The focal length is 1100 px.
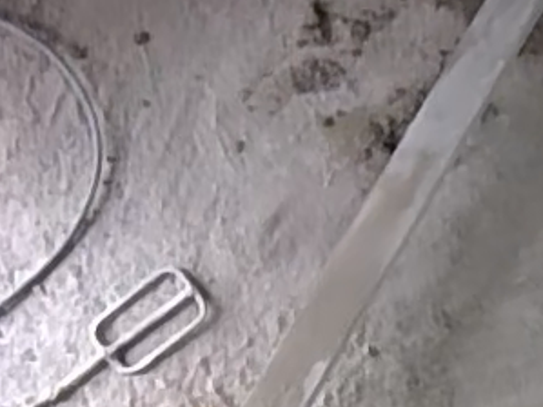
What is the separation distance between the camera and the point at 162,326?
3.311 ft

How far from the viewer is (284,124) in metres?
1.043

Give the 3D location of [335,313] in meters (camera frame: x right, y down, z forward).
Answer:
(0.054, 0.093, 0.926)

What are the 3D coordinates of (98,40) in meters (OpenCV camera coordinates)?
(-0.159, -0.152, 1.071)

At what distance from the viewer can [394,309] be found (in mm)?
983

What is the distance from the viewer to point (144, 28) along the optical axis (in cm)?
107.0

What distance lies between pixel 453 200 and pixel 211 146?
0.754 ft

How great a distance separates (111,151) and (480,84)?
34.6 cm

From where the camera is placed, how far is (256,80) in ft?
3.455

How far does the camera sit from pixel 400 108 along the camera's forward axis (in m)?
1.034

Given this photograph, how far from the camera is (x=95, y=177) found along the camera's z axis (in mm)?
1049

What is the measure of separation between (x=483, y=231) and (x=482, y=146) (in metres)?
0.081

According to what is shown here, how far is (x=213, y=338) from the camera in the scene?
3.282ft

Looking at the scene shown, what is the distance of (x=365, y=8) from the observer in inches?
41.64

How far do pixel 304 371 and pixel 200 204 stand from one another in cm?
20.5

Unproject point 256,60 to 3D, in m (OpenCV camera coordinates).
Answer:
(-0.012, -0.134, 1.058)

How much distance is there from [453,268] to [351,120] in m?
0.170
